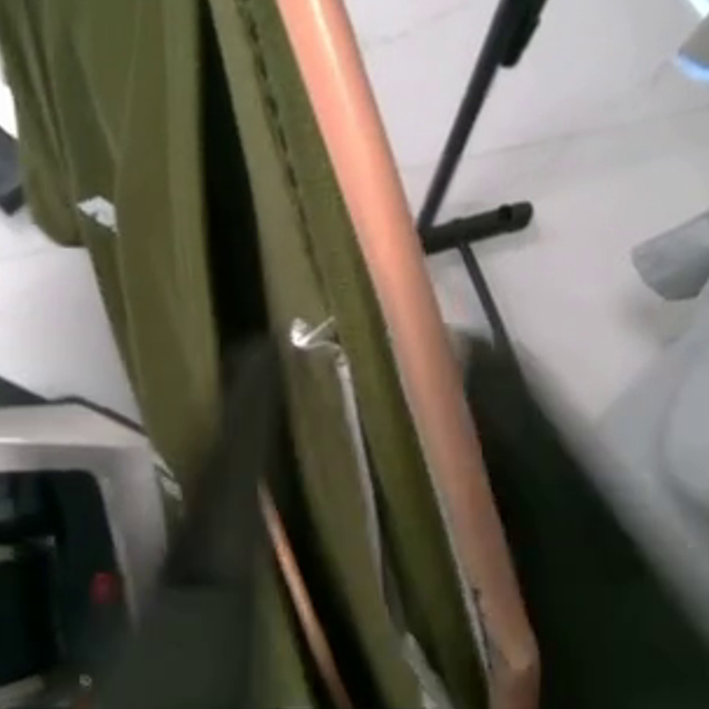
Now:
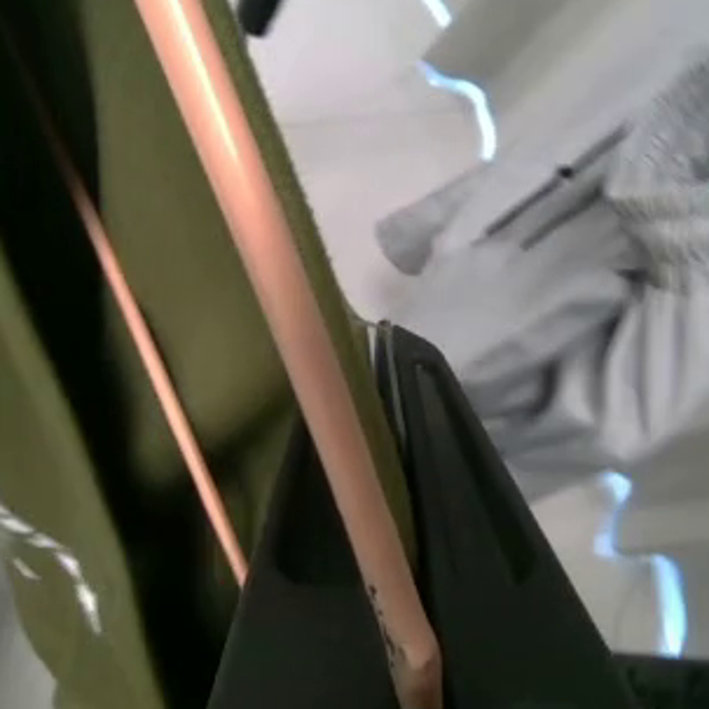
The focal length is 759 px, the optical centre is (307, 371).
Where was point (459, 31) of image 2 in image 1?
out of view
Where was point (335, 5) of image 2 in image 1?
[578, 10]
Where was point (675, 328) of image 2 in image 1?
out of view
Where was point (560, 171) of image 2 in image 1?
out of view
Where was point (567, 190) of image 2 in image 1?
out of view
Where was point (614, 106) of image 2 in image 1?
out of view
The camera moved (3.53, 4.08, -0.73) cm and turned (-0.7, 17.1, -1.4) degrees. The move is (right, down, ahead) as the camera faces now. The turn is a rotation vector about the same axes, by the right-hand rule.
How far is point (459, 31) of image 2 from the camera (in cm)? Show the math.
In image 1: out of view, so can't triangulate
Depth: about 143.9 cm
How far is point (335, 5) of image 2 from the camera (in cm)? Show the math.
In image 1: (578, 10)
Lens distortion: small
Corrected for the turn = (578, 10) rotated by (0.7, -17.1, 1.4) degrees = (350, 24)
Disparity in y = 24 - 5 = 19 px
Pixels from centre = 24 - 371 = -347 px
Depth = (focal length * move down - pixels from centre * move ahead) / disparity = (759 * 4.08 - (-347) * (-0.73)) / 19 = (3096.72 - 253.31) / 19 = 2843.41 / 19 = 149.7 cm
